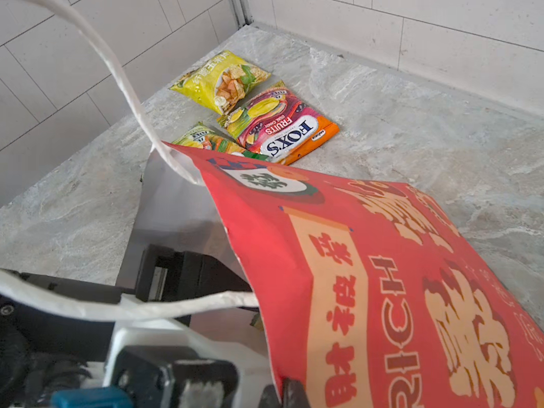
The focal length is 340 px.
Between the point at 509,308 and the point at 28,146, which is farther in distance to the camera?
the point at 28,146

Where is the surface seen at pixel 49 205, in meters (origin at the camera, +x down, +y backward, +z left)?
(0.003, -0.587, 0.368)

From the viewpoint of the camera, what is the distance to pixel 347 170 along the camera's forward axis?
488 millimetres

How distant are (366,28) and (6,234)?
0.685m

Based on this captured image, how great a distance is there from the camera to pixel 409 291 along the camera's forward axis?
161 millimetres

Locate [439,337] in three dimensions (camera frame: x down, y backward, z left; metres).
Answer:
(0.059, -0.159, -0.079)

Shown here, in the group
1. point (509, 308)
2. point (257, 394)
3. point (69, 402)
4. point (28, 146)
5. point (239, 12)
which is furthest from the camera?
point (239, 12)

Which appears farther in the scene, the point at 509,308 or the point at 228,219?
the point at 509,308

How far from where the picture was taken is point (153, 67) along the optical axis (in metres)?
0.761

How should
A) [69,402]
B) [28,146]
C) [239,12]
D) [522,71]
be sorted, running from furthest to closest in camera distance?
[239,12]
[28,146]
[522,71]
[69,402]

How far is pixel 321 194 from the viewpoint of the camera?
0.586 feet

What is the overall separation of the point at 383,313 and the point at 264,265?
58mm

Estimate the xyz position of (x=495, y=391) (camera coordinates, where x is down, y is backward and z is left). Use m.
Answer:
(0.091, -0.175, -0.117)

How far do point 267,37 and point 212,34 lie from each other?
0.489ft

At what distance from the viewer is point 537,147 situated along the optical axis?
0.435m

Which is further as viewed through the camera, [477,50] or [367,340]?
[477,50]

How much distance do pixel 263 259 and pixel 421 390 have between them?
8.2 cm

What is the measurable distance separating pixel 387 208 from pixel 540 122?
1.280ft

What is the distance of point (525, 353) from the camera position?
8.93 inches

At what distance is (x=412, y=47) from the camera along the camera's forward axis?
0.563m

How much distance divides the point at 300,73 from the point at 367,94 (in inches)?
5.65

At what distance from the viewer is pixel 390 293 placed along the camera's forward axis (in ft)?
0.489

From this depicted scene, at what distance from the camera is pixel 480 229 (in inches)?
15.52
